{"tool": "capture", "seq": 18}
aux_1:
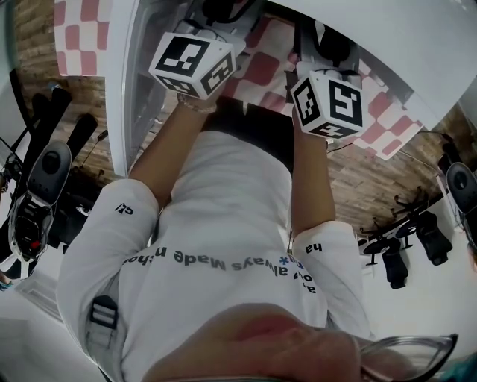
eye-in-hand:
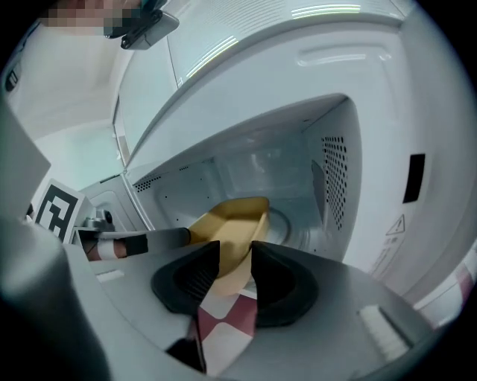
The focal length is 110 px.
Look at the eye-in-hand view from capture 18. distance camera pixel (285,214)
25.1 centimeters
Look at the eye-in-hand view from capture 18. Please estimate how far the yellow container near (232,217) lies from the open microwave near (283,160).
20.6 centimeters
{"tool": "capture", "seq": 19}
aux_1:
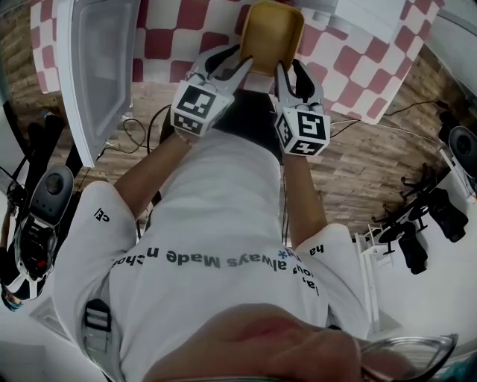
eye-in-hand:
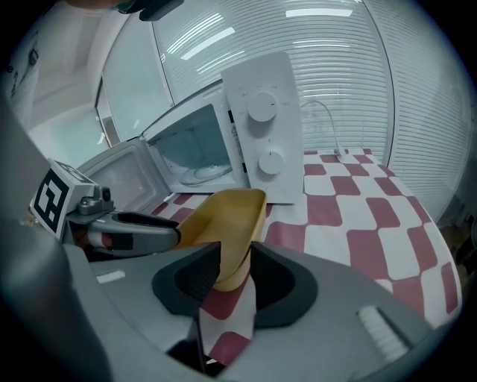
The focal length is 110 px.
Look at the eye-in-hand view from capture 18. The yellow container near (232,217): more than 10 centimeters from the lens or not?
Yep
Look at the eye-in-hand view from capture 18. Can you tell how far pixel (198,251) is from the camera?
7.5 centimeters
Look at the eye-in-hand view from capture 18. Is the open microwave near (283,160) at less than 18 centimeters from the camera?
Nope
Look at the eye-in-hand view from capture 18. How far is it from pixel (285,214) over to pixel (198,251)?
22.5 centimeters
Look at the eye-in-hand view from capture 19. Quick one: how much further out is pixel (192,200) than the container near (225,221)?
15.9 centimeters
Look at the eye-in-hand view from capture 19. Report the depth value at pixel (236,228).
17.0 centimeters
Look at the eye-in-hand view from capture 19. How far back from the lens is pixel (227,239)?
15.6 centimeters
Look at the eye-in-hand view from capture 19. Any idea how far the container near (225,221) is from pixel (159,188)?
31.8 centimeters
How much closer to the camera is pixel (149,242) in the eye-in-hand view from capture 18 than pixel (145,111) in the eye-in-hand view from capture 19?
53.3 centimeters
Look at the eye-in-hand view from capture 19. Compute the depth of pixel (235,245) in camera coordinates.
14.7 centimeters
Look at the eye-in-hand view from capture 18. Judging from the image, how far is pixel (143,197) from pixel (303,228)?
32.0 centimeters
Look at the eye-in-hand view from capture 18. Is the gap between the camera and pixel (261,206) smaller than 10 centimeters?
Nope
